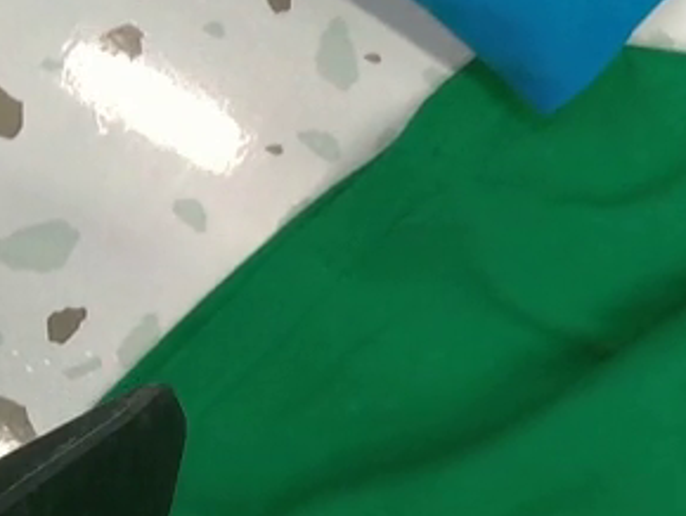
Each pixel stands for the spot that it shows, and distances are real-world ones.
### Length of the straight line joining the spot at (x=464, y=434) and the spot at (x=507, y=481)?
2.1 centimetres

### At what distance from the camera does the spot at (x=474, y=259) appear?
29.2 centimetres

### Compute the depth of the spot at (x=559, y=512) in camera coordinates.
29.3 centimetres

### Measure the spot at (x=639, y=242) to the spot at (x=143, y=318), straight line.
15.8 centimetres

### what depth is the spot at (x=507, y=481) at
29.2 centimetres

